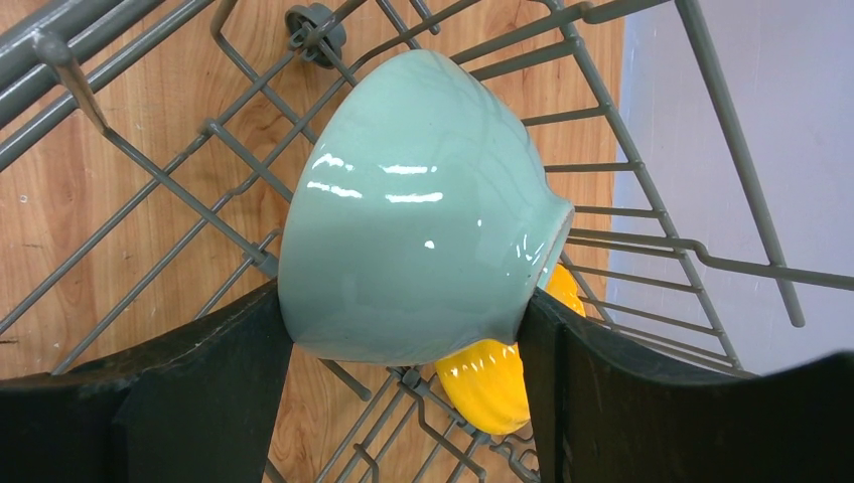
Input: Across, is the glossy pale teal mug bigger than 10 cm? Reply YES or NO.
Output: NO.
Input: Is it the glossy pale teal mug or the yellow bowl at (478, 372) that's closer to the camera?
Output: The glossy pale teal mug.
